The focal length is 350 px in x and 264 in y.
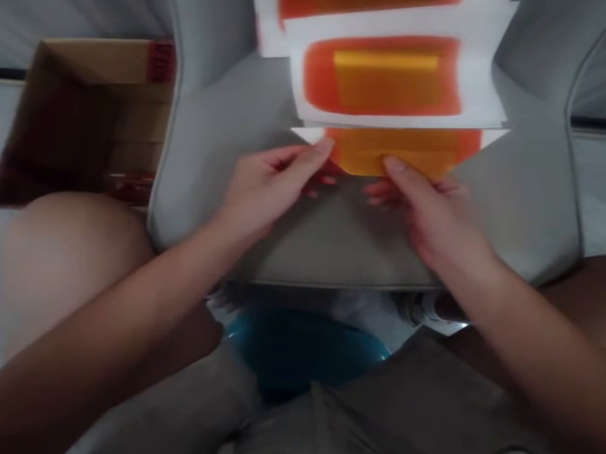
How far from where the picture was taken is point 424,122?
0.364 meters

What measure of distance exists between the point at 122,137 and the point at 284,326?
0.689m

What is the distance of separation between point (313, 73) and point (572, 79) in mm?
287

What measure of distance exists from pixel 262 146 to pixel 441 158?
186mm

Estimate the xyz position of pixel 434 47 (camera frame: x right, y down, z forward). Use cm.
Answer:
(14.9, -26.5, 34.9)

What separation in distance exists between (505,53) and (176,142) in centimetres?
38.9

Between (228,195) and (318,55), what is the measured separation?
240 mm

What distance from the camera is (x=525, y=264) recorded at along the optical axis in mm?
375

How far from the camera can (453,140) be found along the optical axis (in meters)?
0.283

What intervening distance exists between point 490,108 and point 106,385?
1.606 feet

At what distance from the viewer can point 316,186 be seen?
1.161 feet

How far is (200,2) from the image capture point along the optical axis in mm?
287

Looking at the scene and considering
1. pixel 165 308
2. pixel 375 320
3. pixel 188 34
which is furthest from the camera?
pixel 375 320

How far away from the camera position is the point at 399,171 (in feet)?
0.916

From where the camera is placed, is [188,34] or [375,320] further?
[375,320]

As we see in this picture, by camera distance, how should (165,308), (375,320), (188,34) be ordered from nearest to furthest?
1. (165,308)
2. (188,34)
3. (375,320)

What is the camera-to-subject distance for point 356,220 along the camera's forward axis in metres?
0.357

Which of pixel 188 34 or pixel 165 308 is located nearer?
pixel 165 308

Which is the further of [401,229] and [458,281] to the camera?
[401,229]

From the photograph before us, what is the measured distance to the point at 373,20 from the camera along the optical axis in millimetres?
320

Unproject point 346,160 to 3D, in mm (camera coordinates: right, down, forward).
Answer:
(38, -76, 293)

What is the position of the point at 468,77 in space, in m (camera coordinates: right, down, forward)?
(0.192, -0.226, 0.366)

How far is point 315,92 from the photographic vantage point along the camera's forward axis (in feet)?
1.181
